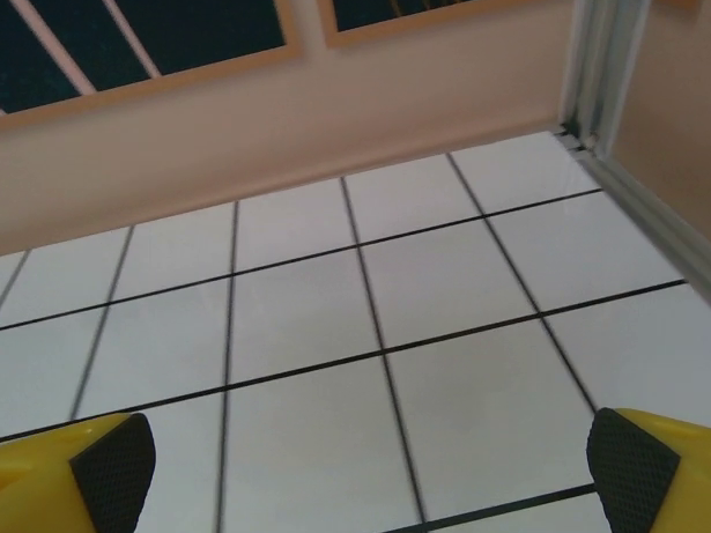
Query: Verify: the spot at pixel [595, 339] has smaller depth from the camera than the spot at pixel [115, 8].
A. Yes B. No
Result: A.
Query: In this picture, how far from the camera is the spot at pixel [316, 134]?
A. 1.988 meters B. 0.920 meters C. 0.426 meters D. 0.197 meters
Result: C.
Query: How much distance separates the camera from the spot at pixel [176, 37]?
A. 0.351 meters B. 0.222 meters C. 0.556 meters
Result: A.
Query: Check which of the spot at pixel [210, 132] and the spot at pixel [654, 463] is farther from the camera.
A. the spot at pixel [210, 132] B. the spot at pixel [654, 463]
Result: A.
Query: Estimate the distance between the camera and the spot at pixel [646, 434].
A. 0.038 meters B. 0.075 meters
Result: B.
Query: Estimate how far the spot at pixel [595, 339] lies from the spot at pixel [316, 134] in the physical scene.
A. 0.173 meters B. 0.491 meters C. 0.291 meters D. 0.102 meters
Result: C.
